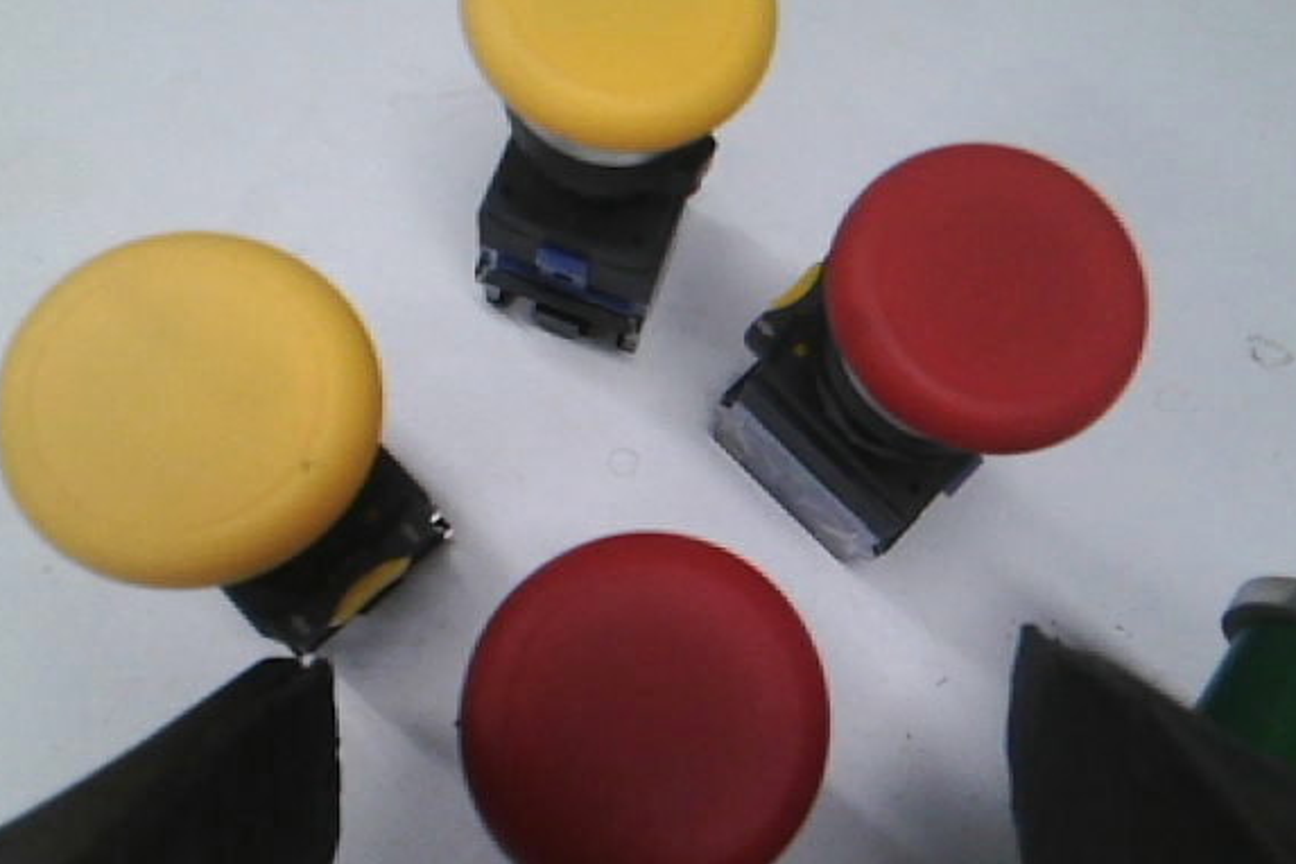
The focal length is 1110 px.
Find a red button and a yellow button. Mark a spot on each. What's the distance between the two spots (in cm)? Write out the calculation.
Red button: at (643, 706), depth ≈ 11.3 cm
Yellow button: at (186, 417), depth ≈ 11.4 cm
Gap in the image plane ≈ 5.5 cm
Depth gap = 11.4 − 11.3 = 0.1 cm
Distance = √(gap in the image plane² + depth gap²) = √(5.5² + 0.1²) = 5.5 cm
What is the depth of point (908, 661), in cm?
19.5
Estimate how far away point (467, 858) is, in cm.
17.9
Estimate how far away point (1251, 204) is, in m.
0.227
